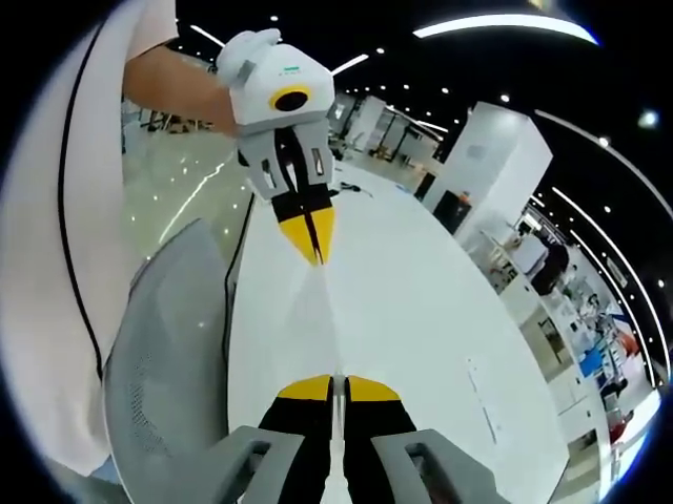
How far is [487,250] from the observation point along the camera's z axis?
8.190ft

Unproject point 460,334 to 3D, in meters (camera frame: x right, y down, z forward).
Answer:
(0.377, 0.201, 0.588)

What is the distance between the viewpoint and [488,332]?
0.660 metres

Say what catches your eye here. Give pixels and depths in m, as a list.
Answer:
- chair (168, 347): 0.216 m

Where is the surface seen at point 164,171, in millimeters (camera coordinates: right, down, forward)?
(-2832, -1604, 2555)

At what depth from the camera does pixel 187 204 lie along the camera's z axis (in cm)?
228.3

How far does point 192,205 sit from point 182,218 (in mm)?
326

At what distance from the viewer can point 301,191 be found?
18.9 cm

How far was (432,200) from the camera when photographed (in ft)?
9.784

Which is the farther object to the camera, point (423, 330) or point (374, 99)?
point (374, 99)

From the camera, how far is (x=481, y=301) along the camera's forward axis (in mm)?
808

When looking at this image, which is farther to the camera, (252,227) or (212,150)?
(212,150)

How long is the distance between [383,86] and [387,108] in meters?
0.654

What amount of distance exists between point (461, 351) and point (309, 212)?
583mm

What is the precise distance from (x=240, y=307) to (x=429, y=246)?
88.3 cm

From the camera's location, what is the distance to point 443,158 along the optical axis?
299.8cm

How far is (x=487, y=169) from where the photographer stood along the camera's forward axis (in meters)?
2.112

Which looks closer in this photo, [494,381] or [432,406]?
[432,406]
